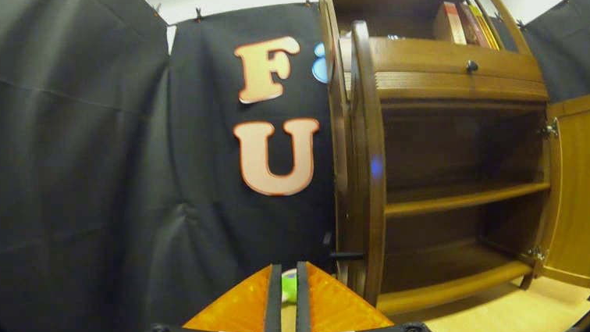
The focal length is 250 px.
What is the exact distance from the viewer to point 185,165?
941 millimetres

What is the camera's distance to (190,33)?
1031 millimetres

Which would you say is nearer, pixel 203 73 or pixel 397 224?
pixel 397 224

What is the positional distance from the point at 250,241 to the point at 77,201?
75.8 cm

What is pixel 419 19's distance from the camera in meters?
0.767

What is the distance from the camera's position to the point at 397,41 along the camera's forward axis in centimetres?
43.5

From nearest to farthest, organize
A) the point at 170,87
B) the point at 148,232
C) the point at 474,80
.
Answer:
the point at 474,80 < the point at 148,232 < the point at 170,87

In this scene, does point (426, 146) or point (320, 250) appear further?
point (320, 250)

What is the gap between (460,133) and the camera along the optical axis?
754 mm

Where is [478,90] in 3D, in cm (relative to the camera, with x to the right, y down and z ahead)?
(40.4, -17.8, 41.2)

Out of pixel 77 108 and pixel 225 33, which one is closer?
pixel 77 108

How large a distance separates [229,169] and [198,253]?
427 millimetres

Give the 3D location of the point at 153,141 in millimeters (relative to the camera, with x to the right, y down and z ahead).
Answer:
(-516, -94, 802)

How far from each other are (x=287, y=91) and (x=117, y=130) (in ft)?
2.176

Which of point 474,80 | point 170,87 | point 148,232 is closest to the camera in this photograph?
point 474,80

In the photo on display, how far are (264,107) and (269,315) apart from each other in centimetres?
96.5

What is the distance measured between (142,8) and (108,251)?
104.7cm

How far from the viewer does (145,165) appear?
0.739 m

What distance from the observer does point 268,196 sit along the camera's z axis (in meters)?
1.014

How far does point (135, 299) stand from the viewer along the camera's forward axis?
55.4cm

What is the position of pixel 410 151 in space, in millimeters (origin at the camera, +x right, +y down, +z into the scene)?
(379, -51, 759)

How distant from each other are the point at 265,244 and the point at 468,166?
90.3 centimetres

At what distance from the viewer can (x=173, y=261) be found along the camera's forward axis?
77.7 cm
